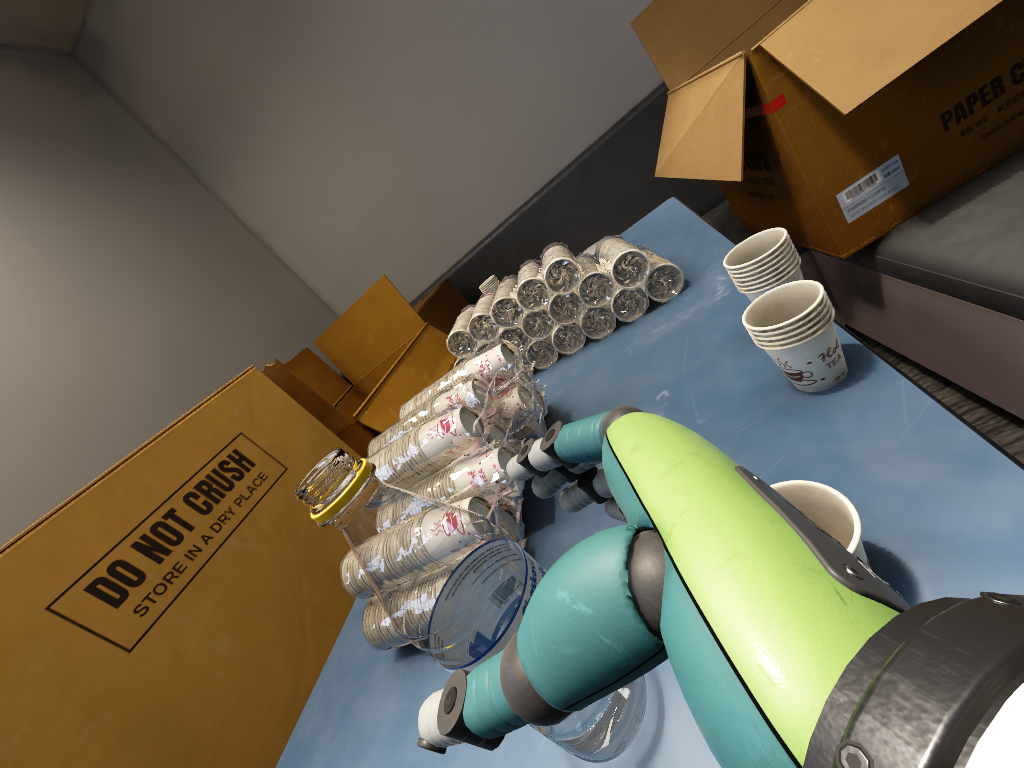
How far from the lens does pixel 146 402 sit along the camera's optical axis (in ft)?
4.429

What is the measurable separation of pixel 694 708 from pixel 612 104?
194.0 centimetres

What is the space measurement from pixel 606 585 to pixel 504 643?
11.7 cm

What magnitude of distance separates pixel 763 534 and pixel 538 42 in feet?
6.397

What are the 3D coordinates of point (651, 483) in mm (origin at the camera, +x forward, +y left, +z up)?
(101, -34, -24)

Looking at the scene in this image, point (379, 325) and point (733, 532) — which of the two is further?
point (379, 325)

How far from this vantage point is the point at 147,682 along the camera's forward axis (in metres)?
0.459

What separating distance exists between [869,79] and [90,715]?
4.156ft

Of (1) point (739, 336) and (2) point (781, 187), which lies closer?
(1) point (739, 336)

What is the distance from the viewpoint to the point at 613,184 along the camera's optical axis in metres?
1.641

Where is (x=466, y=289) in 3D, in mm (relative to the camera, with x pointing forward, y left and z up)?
(1959, 215, 446)

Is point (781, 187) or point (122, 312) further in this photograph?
point (122, 312)

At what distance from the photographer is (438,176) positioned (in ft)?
5.992

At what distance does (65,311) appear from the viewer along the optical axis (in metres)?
1.302

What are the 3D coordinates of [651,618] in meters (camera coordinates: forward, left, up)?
(0.085, -0.029, -0.048)

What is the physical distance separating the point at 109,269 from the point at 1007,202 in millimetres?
2384

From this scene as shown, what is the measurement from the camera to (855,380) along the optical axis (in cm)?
28.7

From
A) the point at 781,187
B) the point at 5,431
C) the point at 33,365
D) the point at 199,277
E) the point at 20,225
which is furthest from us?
the point at 199,277

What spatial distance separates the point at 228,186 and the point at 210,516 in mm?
2024

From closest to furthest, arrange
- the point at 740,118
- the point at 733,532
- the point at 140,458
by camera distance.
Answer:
the point at 733,532 < the point at 140,458 < the point at 740,118

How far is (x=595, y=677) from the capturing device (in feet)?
0.299

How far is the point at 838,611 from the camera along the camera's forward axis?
2.54 inches

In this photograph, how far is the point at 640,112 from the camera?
4.946 feet
